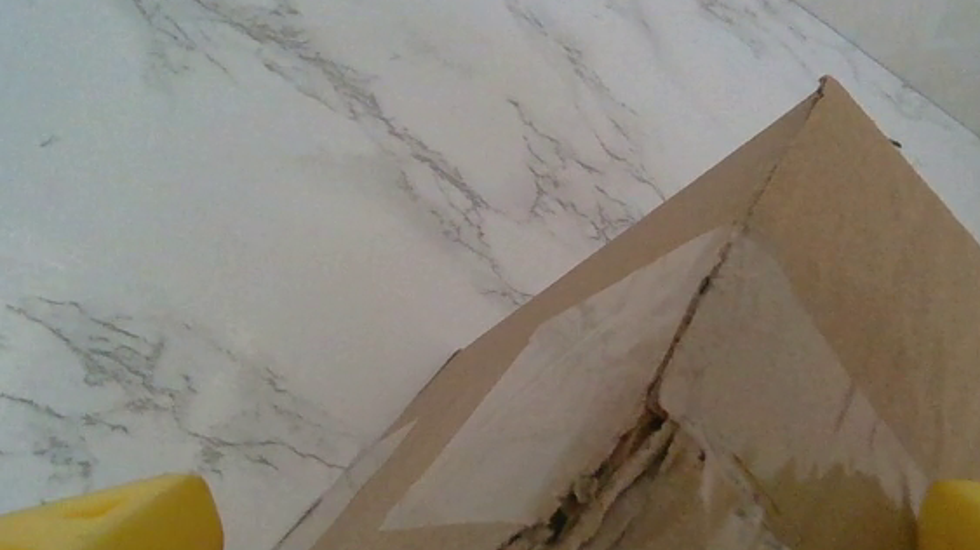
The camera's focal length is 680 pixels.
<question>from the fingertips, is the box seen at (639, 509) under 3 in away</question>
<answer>yes</answer>
